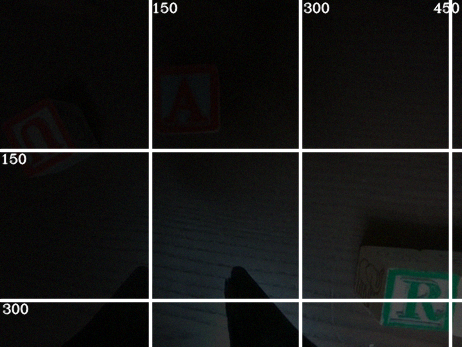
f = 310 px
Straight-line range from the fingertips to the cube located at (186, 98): 3 inches.
